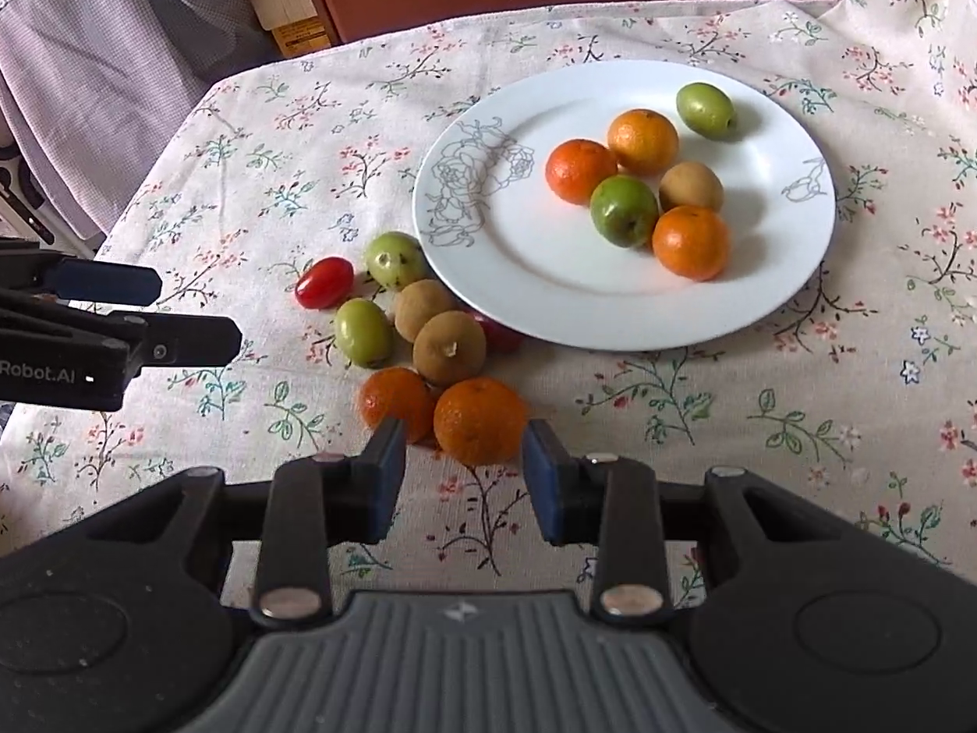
- Looking at this image, is the small red tomato at column 322, row 287 too wide for a gripper whose fingers open to 1 cm? Answer yes or no.
- yes
- What should the robot do to move the small red tomato at column 322, row 287 to where the spotted green fruit at column 703, row 108 is? Give the distances along the camera's left/right, up/down and forward/back. Report lengths in centimeters.
- 19.0 cm to the right; 9.2 cm up; 0.5 cm back
- Tell me which way the orange at column 691, row 241 should move sideways to be centred in the frame.
- left
- Against the orange at column 691, row 241, is the spotted green fruit at column 703, row 108 down or up in the picture?
- up
